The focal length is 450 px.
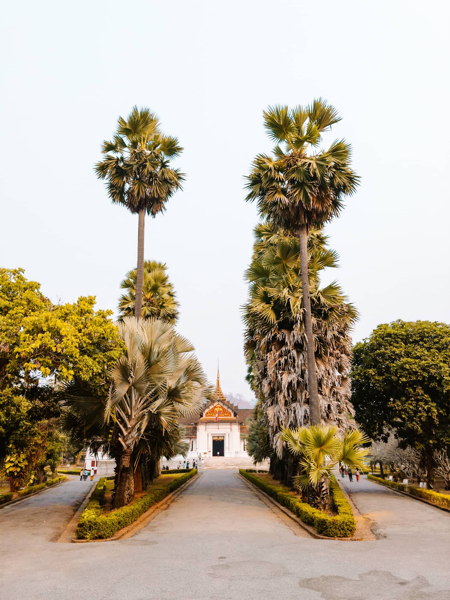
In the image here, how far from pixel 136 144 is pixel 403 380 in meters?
15.5

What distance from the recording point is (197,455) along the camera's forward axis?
57500mm

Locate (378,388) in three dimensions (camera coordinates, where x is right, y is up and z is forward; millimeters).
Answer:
(6992, -4027, 20625)

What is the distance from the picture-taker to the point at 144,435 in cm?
1658

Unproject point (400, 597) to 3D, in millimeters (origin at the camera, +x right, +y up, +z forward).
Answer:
(2317, -3929, 5969)

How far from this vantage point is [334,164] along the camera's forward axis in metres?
16.5

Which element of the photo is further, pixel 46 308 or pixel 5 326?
pixel 46 308

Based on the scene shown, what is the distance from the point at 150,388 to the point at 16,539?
5270mm

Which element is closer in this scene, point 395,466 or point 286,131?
point 286,131

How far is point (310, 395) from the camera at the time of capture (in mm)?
14891

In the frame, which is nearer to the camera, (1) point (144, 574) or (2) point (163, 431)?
(1) point (144, 574)

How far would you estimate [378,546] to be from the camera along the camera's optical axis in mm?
9742

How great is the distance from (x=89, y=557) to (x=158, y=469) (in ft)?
75.1

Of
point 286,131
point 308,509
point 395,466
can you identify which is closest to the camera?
point 308,509

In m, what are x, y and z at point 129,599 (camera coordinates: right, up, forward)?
(-1.23, -3.89, 5.88)

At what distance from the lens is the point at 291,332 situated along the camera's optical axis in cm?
1733

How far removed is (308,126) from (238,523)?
13663 mm

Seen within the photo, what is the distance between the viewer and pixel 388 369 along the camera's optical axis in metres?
21.1

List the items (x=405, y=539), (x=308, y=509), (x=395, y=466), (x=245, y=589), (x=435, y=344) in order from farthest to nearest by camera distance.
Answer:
(x=395, y=466), (x=435, y=344), (x=308, y=509), (x=405, y=539), (x=245, y=589)

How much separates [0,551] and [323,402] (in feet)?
35.7

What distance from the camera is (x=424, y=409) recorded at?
64.1 ft

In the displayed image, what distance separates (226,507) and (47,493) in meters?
12.9

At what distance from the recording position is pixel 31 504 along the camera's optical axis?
18.6 metres
